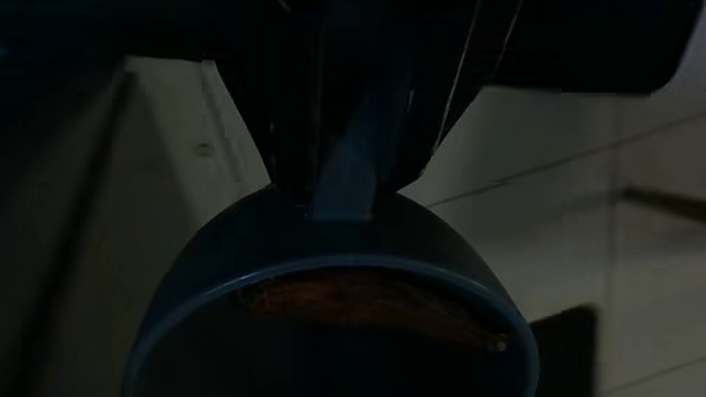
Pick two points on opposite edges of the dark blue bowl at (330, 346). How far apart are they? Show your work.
Physical span ≈ 7.8 cm
Edge pixels: (137, 334), (538, 360)
Apparent span = sqrt((538 - 137)^2 + (360 - 334)^2) = 402 px
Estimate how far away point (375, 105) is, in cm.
7.4
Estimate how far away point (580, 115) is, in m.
0.833
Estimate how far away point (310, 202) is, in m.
0.091
